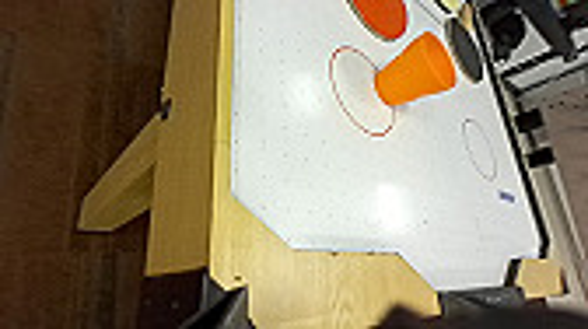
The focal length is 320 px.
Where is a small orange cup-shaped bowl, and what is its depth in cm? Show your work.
Pixel: (418, 75)
Edge pixels: (376, 90), (445, 56)
Apparent span = √((445 - 376)² + (90 - 56)²) = 77 px
Physical span ≈ 9.7 cm
Distance from the camera = focal length · physical span / apparent span = 320 · 9.7 / 77 = 40.3 cm
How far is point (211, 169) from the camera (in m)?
0.244
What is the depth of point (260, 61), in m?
0.312
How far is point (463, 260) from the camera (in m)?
0.464
